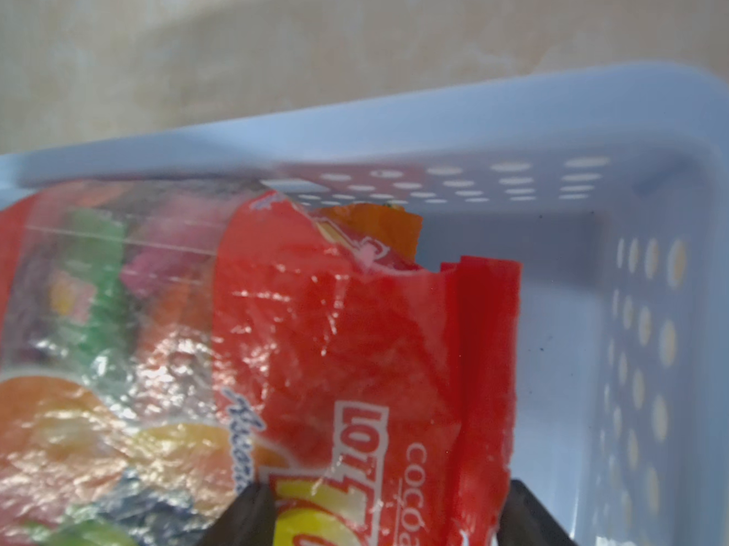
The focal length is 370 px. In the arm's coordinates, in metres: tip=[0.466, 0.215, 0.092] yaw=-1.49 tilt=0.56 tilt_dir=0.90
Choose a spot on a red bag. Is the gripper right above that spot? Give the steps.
Red bag: pixel (320, 353)
Where the gripper would land: (387, 488)
Offset right in the picture ≈ -0.008 m
Offset up in the picture ≈ 0.036 m
Picture right, in the arm's axes = (cos(yaw), sin(yaw)) = (cos(-1.49), sin(-1.49)) = (0.081, -0.997)
Picture up, in the arm's axes = (-sin(yaw), cos(yaw)) = (0.997, 0.081)
Move = offset right × picture right + offset up × picture up = -0.008 × (0.081, -0.997) + 0.036 × (0.997, 0.081) = (0.035, 0.011) m
New position = tip + move = (0.466, 0.215) + (0.035, 0.011) = (0.501, 0.226) m
Distance to move = √(0.035² + 0.011²) = 0.037 m
Lined up (within 0.02 m)? 0.037 ≥ 0.02, so no
